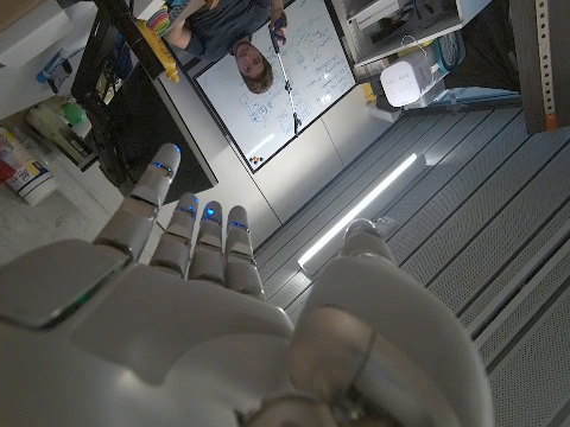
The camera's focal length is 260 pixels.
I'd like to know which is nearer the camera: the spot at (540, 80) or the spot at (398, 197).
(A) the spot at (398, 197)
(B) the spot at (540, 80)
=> B
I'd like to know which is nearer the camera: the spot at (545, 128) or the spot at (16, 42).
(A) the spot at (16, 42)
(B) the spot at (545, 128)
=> A
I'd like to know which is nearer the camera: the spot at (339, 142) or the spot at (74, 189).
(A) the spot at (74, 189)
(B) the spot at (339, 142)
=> A
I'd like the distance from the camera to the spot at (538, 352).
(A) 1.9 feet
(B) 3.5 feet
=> B
